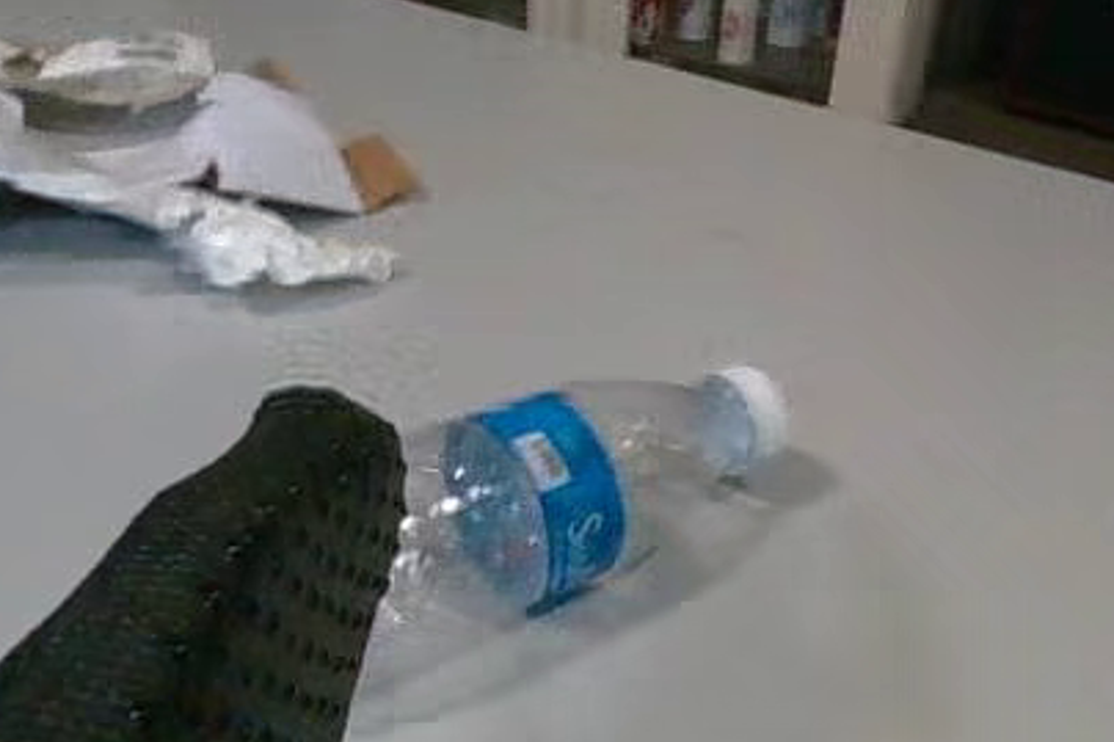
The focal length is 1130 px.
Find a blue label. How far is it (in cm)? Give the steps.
Pixel: (552, 439)
Opposite edges: (532, 399), (584, 588)
Apparent size = sqrt((584 - 532)^2 + (588 - 399)^2) = 196 px
Actual size ≈ 4.8 cm
Depth = focal length * actual size / apparent size = 1130 * 4.8 / 196 = 27.7 cm
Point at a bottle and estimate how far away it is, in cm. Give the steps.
Pixel: (541, 495)
Opposite edges: (528, 397), (594, 582)
Apparent size = sqrt((594 - 528)^2 + (582 - 397)^2) = 196 px
Actual size ≈ 4.8 cm
Depth = focal length * actual size / apparent size = 1130 * 4.8 / 196 = 27.7 cm
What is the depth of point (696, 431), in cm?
31.5
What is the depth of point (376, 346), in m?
0.390
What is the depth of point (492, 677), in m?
0.262
